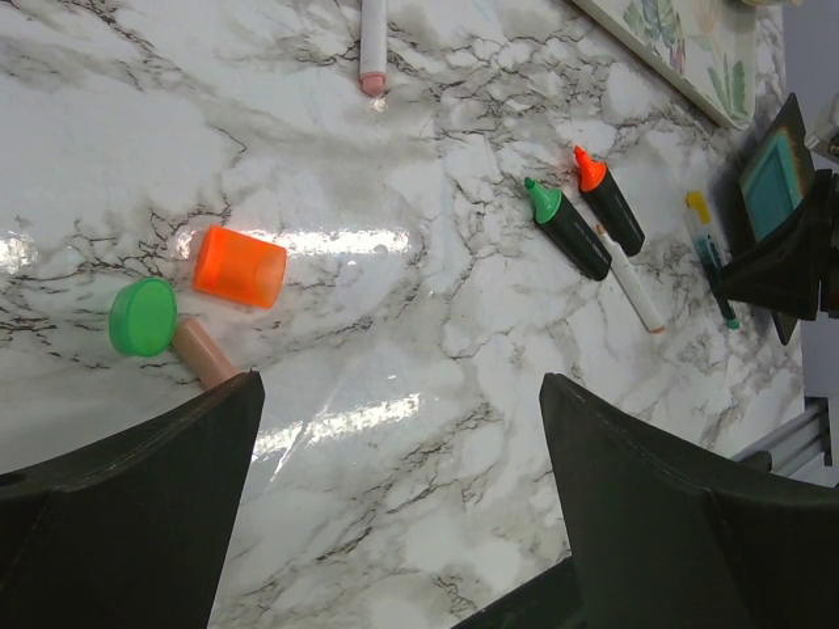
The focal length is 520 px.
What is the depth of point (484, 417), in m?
0.30
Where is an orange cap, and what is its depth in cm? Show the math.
Location: (240, 267)
Edges: (199, 255), (282, 279)
Apparent size = √((282 − 199)² + (279 − 255)²) = 86 px
Real size ≈ 3.2 cm
Depth = focal length × real size ÷ apparent size = 520 × 3.2 ÷ 86 = 19.3 cm
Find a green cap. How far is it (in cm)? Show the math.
Location: (144, 311)
Edges: (142, 281), (142, 355)
Apparent size = 355 − 281 = 74 px
Real size ≈ 2.4 cm
Depth = focal length × real size ÷ apparent size = 520 × 2.4 ÷ 74 = 16.9 cm
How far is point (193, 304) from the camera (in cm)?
20.0
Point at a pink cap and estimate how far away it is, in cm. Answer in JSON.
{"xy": [374, 79], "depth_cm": 24.5}
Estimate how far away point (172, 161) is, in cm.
19.7
